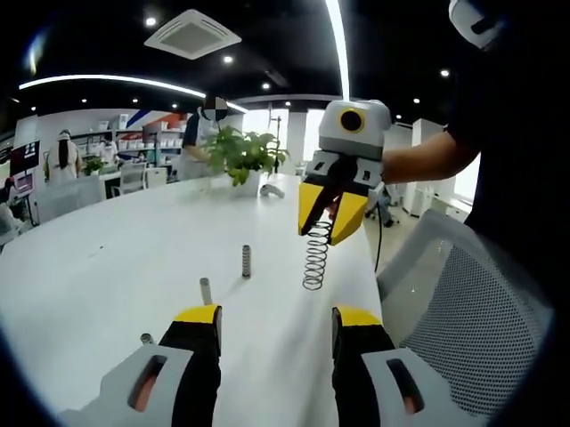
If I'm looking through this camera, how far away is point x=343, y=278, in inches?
~12.2 in.
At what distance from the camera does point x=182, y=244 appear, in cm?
~38.0 cm.
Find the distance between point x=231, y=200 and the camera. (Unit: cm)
~76.8 cm.
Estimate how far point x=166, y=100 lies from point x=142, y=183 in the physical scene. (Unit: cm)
~312.7 cm.
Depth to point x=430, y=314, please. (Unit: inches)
~6.7 in.
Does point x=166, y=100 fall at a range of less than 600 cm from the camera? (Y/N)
Y.
